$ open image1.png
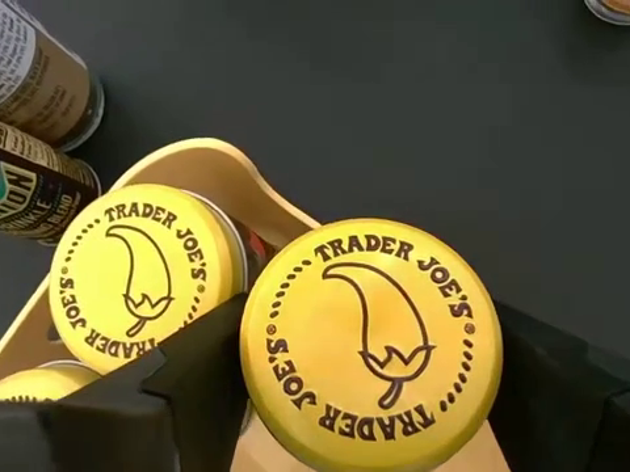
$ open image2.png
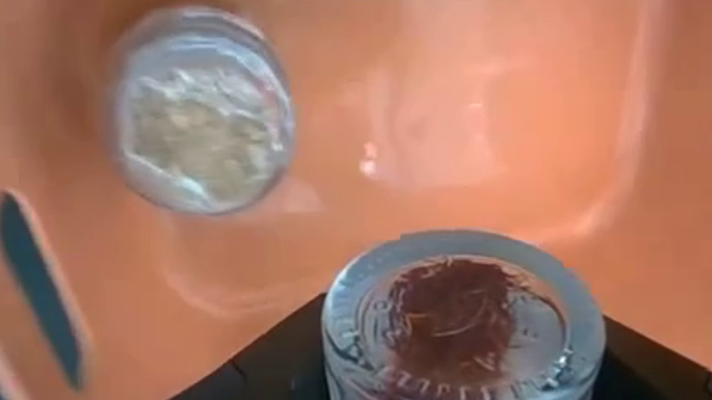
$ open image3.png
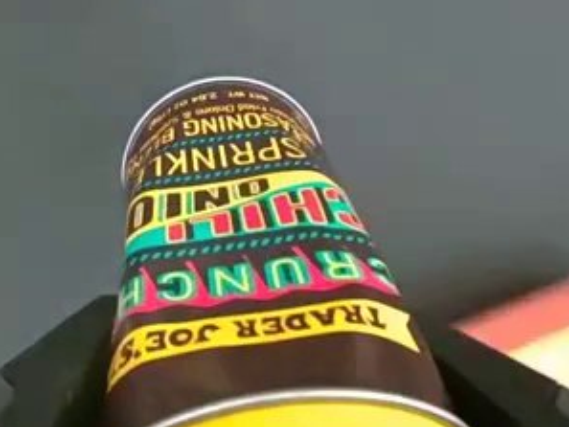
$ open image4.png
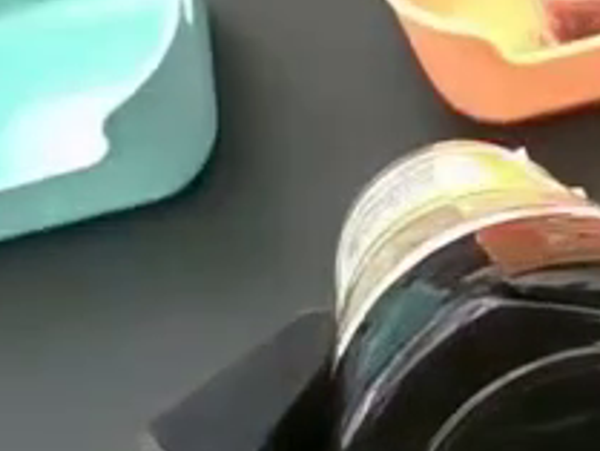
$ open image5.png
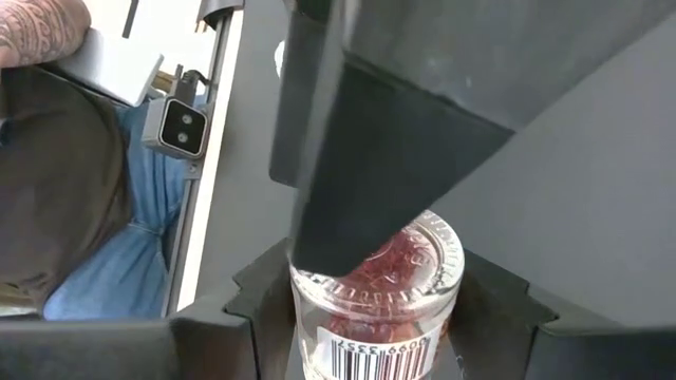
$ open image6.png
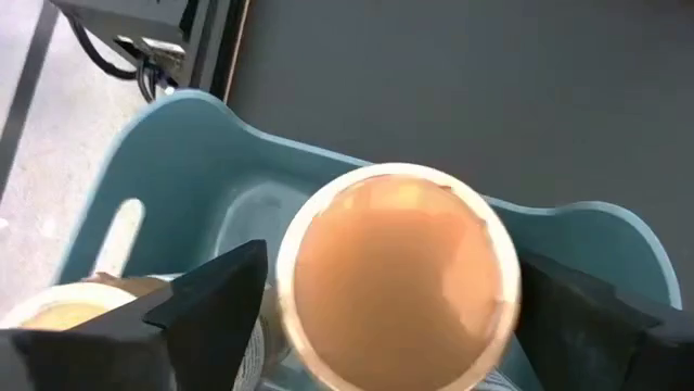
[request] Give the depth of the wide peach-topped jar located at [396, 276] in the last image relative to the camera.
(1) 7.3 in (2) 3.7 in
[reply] (2)
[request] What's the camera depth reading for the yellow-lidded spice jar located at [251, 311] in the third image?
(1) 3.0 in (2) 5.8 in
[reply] (1)
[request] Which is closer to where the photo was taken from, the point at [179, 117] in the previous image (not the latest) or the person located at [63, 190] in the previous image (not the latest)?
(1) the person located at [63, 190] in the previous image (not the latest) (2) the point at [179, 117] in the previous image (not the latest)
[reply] (2)
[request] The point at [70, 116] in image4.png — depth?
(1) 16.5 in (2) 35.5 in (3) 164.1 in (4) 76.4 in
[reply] (1)
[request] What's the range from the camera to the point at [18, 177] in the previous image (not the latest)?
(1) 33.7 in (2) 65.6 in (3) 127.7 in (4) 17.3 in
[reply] (4)
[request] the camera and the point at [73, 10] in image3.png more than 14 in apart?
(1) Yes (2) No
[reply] (2)
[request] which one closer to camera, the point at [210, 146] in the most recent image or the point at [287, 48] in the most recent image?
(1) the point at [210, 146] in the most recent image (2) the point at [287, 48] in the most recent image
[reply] (1)
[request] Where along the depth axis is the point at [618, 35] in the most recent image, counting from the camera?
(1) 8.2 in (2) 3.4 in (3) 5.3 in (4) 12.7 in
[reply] (1)
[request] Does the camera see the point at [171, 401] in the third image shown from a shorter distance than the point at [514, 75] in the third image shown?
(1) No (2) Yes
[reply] (2)
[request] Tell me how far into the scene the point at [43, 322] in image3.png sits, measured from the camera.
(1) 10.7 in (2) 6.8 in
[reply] (1)
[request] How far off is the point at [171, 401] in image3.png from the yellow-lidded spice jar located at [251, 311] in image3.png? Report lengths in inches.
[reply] 0.6 in.
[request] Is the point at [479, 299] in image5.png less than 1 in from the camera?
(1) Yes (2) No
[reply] (2)
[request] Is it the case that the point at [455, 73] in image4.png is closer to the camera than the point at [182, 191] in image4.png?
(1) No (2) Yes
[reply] (2)
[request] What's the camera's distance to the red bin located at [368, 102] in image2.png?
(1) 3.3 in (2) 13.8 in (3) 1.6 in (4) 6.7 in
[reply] (4)
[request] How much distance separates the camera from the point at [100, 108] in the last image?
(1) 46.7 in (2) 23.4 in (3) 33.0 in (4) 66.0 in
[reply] (1)
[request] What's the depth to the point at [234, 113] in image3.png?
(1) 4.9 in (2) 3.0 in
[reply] (1)
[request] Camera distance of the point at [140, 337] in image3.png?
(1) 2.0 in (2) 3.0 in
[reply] (2)
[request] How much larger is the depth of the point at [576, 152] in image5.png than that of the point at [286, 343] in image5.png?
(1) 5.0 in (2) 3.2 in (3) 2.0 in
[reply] (1)
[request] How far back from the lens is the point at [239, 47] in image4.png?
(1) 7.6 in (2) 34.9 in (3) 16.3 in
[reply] (3)
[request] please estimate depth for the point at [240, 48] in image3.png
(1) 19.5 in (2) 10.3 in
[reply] (2)
